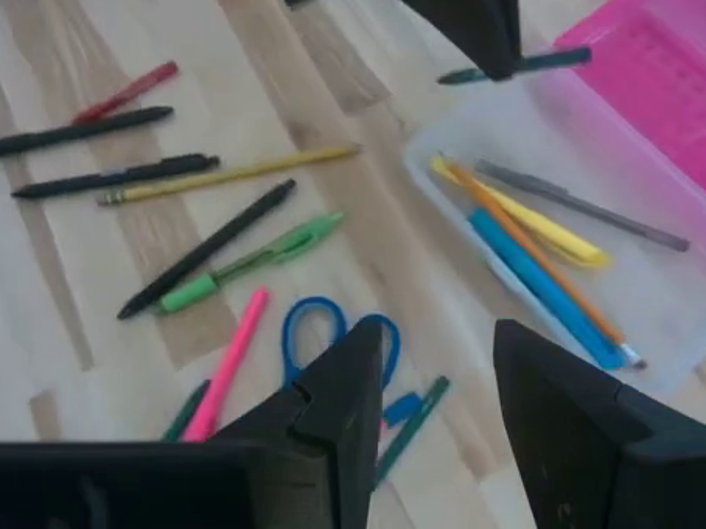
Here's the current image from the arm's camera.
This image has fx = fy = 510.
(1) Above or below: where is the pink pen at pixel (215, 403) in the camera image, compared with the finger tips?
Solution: below
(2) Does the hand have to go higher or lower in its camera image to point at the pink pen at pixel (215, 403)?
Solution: down
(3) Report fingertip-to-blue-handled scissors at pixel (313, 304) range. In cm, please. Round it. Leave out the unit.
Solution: 22
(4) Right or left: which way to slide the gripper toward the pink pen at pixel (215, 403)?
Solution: left
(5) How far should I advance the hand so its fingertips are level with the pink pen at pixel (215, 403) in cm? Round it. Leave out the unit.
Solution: 16
